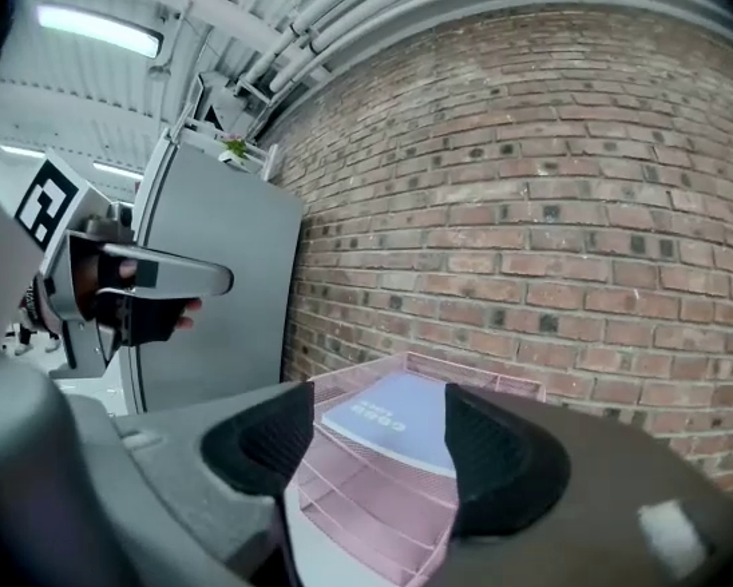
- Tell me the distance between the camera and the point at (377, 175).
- 24 in
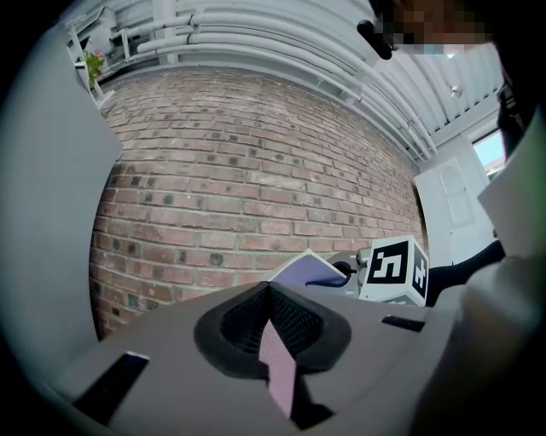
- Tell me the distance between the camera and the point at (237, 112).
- 20 in
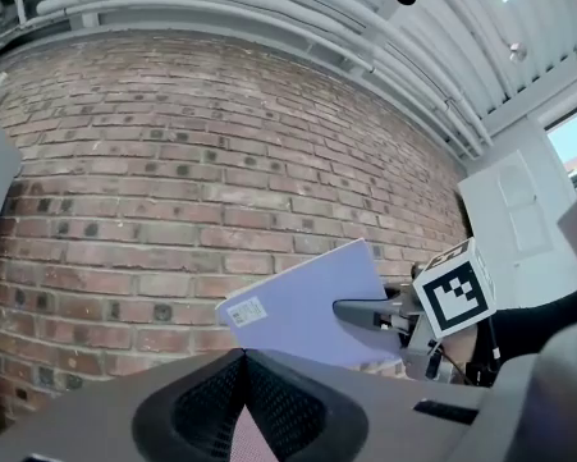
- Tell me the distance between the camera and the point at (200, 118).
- 21 in
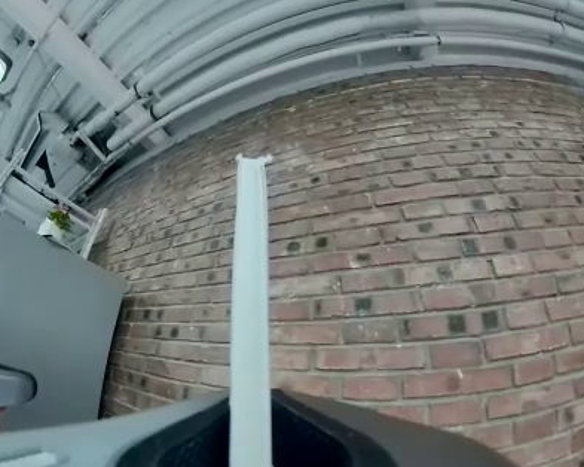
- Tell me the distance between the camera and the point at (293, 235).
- 25 in
